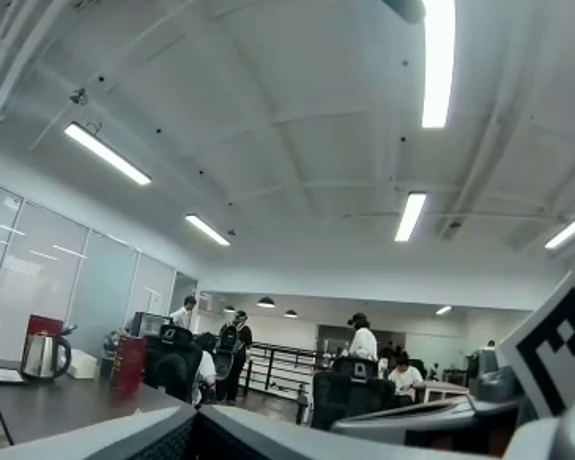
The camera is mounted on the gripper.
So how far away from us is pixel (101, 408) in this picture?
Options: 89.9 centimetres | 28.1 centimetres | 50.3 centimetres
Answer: 50.3 centimetres
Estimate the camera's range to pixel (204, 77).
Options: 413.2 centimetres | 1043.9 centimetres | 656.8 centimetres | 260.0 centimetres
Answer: 260.0 centimetres
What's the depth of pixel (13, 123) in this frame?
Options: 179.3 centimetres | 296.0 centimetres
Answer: 179.3 centimetres
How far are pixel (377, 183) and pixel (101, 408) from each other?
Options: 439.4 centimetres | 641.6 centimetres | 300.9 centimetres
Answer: 439.4 centimetres
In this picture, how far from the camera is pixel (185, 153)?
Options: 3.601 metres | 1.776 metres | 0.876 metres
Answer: 3.601 metres
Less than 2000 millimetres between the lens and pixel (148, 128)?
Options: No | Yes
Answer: No
